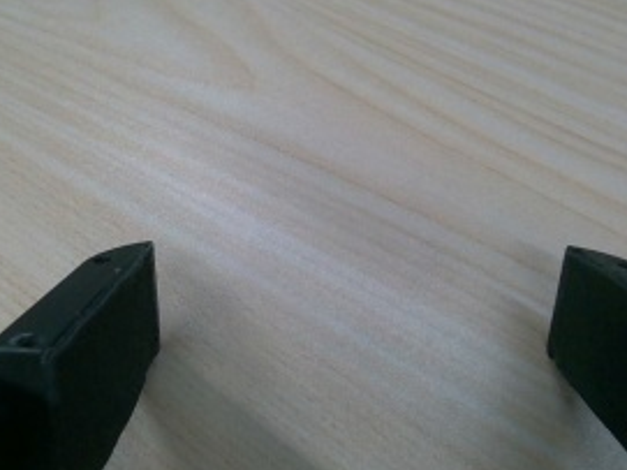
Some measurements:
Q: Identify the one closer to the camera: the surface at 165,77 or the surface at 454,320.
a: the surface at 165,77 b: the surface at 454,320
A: b
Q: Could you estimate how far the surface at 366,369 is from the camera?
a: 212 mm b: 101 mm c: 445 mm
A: b
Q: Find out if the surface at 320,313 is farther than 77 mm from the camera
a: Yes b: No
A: a
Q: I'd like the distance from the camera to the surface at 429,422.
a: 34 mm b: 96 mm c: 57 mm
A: b
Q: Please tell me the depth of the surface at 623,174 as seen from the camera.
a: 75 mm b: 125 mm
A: b
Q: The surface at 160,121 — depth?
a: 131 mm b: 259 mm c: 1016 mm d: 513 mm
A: a
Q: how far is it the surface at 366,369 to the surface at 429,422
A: 15 mm
